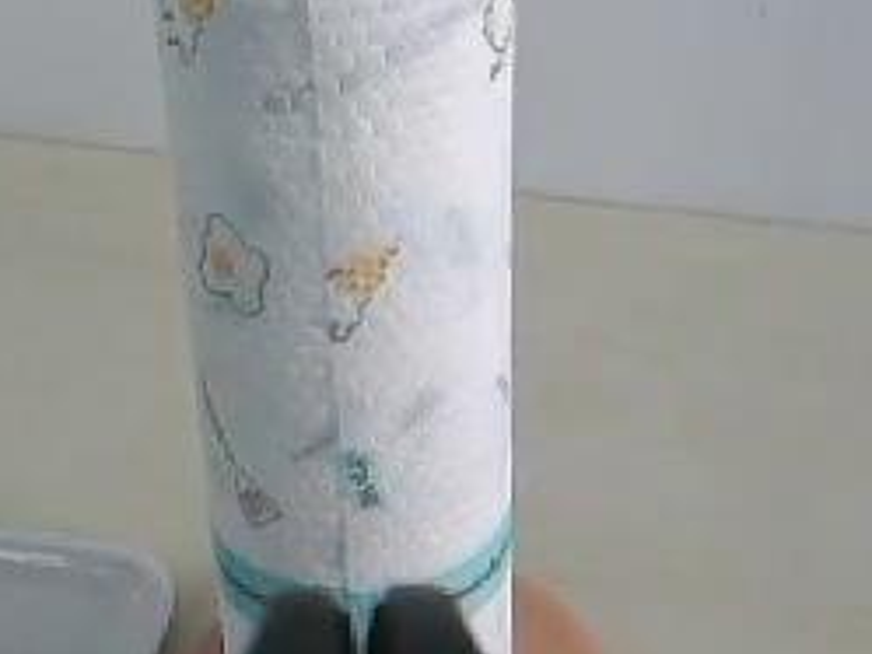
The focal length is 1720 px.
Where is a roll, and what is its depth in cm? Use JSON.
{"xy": [334, 78], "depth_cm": 36.1}
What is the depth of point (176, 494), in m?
0.624
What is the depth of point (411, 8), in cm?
35.6
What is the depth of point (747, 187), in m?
0.754
